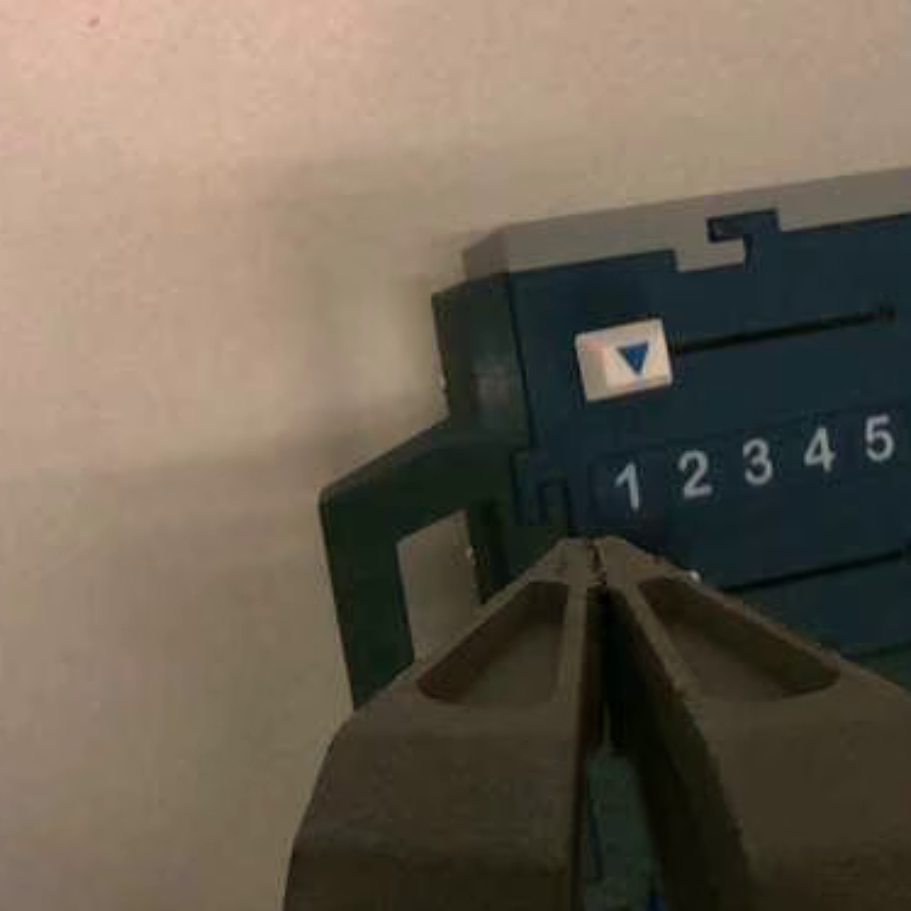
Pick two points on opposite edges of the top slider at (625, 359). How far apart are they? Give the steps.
True span ≈ 2.0 cm
Opposite edges: (578, 369), (669, 351)
Span in the image = √((669 − 578)² + (369 − 351)²) = 93 px
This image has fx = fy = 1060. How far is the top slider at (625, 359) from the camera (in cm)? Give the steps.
Depth = focal length × true span / span in the image = 1060 × 2.0 / 93 = 22.8 cm
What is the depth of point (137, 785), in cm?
30.3
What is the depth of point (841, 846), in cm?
7.0
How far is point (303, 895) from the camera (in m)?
0.070
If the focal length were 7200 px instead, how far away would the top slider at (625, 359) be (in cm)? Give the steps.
Depth = focal length × true span / span in the image = 7200 × 2.0 / 93 = 154.8 cm
